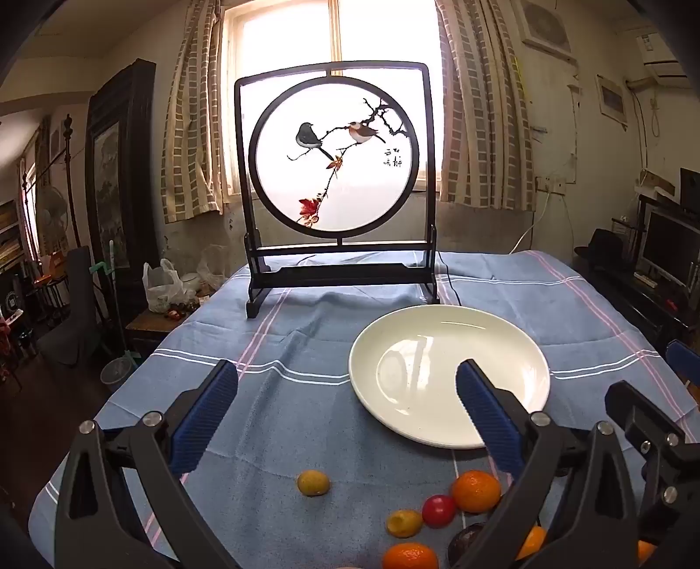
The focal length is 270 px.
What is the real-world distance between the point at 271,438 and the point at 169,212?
1.086 metres

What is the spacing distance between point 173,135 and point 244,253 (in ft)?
2.269

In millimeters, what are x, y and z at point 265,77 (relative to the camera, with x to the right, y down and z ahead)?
(-144, -374, 354)

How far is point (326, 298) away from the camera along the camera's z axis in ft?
1.694

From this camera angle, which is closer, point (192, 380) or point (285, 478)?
point (285, 478)

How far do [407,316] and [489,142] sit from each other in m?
0.852

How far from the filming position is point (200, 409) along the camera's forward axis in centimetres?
7.2

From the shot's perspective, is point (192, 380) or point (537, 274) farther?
point (537, 274)

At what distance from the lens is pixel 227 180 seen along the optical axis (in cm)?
111.9

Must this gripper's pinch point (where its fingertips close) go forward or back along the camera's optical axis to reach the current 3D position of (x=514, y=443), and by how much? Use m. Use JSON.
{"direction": "back", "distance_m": 0.073}

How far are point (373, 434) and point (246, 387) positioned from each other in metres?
0.170

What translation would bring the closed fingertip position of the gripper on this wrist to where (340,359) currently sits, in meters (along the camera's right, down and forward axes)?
(-0.008, 0.064, 0.236)

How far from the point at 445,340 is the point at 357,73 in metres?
0.477

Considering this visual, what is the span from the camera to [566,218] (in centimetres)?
97.8

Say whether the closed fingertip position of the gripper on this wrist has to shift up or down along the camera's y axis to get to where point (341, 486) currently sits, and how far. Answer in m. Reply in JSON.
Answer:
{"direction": "down", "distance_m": 0.142}

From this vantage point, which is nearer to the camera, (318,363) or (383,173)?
(318,363)

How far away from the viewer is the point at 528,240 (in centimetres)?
104.2

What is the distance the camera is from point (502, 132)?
78.7cm

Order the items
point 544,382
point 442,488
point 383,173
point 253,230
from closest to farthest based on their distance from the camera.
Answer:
point 442,488, point 544,382, point 383,173, point 253,230

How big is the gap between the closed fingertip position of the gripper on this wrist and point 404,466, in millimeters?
165

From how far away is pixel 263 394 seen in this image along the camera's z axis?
11.46 inches

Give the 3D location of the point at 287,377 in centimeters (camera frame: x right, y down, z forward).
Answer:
(-7.6, 11.6, 32.9)

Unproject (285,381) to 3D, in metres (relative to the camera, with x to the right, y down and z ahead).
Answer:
(-0.077, 0.119, 0.322)

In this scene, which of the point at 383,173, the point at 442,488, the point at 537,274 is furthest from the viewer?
the point at 537,274

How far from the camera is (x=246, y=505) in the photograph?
0.168 m

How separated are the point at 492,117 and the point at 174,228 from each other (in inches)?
65.46

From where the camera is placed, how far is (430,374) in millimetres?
316
